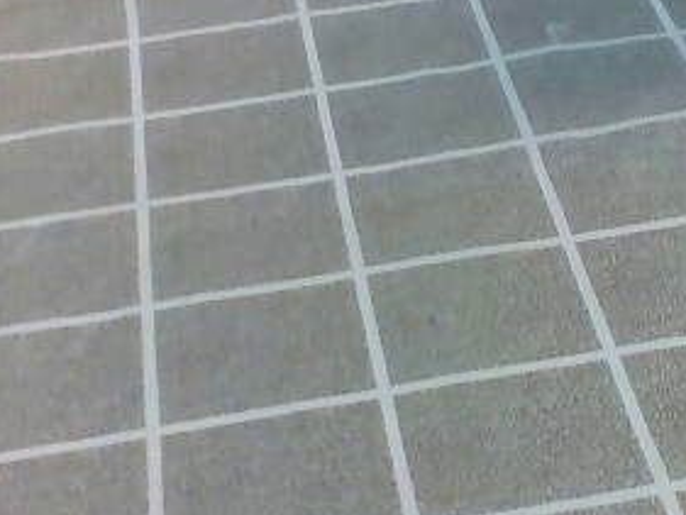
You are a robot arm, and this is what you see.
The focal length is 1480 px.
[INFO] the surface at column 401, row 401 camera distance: 305 millimeters
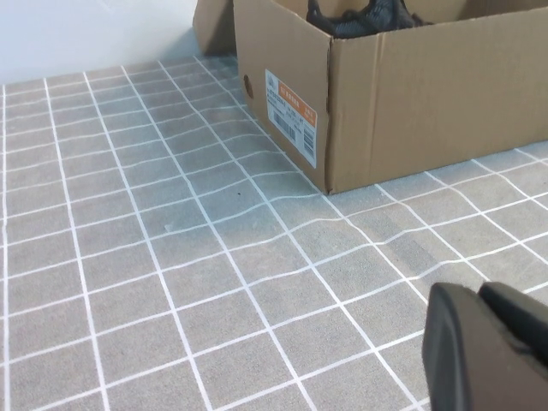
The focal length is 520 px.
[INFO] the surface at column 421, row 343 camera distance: 296 millimeters
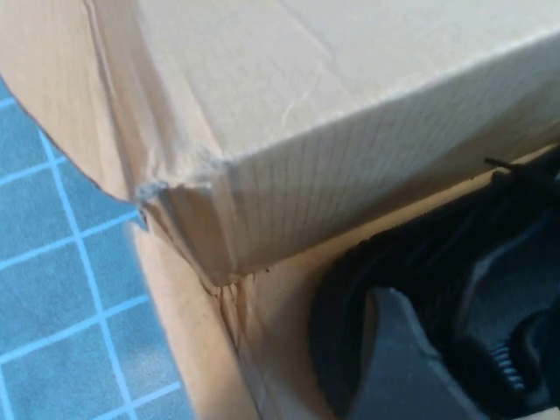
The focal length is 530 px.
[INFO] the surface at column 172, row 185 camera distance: 136 millimeters
